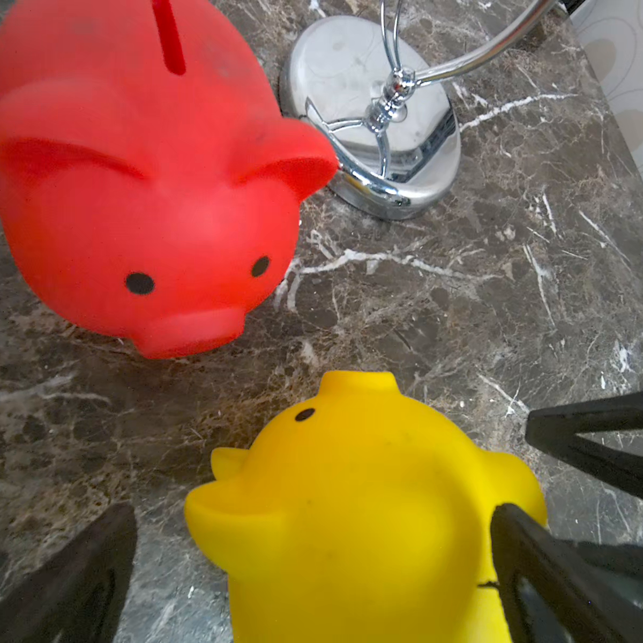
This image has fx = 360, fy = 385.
<question>how far forward must the claw go to be level with the red piggy bank
Roughly is fine.</question>
<answer>3 centimetres</answer>
<question>Where's the red piggy bank relative to the claw, left or right?</question>
<answer>Left</answer>
